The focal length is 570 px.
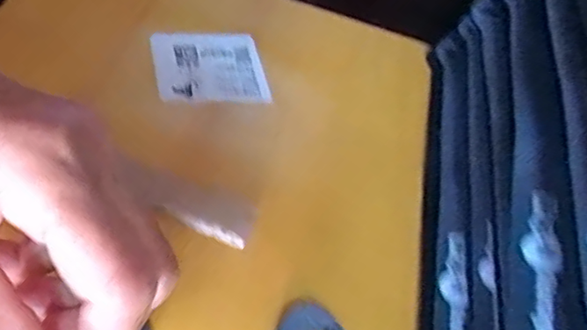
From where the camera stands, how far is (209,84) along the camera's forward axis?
29.6 cm

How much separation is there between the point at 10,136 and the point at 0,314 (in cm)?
4.9

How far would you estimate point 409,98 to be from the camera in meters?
0.34

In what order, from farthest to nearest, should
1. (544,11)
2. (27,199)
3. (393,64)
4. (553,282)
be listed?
(393,64) → (544,11) → (553,282) → (27,199)

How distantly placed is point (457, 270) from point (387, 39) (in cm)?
15.4

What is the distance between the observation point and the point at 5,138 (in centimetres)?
13.6

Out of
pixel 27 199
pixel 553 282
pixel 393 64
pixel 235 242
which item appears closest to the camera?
pixel 27 199

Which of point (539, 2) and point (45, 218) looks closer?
point (45, 218)

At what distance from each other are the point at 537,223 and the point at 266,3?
201mm

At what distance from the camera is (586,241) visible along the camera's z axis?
8.29 inches

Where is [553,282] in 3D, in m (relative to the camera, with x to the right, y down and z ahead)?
(0.080, 0.036, 0.212)

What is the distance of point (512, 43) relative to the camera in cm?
28.7

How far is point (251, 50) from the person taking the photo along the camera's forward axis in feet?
1.04

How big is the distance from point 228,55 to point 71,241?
0.19m

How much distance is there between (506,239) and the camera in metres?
0.24

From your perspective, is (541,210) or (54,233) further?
(541,210)

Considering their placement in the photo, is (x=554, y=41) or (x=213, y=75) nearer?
(x=554, y=41)

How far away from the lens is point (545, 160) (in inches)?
9.30

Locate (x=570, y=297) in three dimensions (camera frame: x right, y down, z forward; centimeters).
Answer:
(8.2, 4.0, 20.6)

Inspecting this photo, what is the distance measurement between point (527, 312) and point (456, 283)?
0.05 meters

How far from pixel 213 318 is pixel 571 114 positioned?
0.15 meters

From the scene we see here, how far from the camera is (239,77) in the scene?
1.003 feet

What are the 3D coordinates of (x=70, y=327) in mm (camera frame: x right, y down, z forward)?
(-67, 49, 168)
